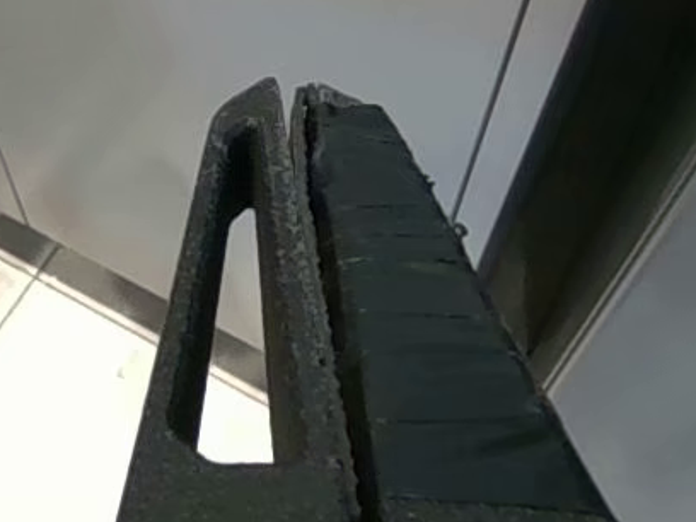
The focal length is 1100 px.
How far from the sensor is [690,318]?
0.32 meters

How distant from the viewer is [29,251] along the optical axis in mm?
927

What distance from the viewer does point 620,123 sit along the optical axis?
386 mm

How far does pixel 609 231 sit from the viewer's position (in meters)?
0.36

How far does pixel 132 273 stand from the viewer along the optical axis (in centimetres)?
81.0

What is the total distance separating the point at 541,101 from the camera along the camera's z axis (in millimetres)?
392

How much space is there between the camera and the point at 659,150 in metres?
0.32

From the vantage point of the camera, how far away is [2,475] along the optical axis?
869 millimetres

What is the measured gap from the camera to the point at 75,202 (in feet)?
2.44
